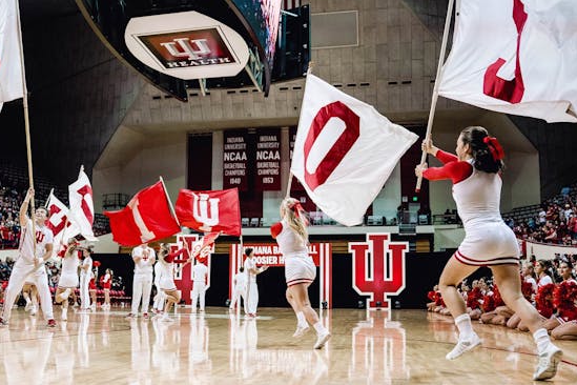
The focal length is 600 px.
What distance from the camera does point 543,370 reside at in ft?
14.9

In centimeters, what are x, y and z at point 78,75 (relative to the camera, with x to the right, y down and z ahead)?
(-1168, -651, 3245)

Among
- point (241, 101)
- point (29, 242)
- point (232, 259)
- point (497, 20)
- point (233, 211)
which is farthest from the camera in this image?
point (241, 101)

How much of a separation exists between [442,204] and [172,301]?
740 inches

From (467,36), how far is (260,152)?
89.9ft

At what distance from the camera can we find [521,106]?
5.20 meters

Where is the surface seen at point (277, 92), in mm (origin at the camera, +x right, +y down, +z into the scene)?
(-546, -5066, 30202)

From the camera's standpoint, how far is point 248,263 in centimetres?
1673

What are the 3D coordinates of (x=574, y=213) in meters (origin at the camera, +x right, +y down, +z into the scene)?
(10.62, 0.75, 23.26)

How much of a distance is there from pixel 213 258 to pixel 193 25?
16632 mm

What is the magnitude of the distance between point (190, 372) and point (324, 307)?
20645 millimetres

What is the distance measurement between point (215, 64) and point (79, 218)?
221 inches

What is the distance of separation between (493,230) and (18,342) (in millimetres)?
5378

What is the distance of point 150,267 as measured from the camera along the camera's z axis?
1426 cm

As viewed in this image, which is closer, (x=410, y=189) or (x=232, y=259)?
(x=232, y=259)

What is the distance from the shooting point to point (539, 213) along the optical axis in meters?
26.8

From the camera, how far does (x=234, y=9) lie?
9585mm

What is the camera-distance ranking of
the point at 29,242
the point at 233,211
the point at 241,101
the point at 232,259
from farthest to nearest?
1. the point at 241,101
2. the point at 232,259
3. the point at 233,211
4. the point at 29,242

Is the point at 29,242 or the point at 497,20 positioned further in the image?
the point at 29,242

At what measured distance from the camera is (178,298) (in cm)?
1474

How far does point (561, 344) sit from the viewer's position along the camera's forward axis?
8596mm

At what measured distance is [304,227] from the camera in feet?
24.2

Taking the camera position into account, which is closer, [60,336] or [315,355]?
[315,355]
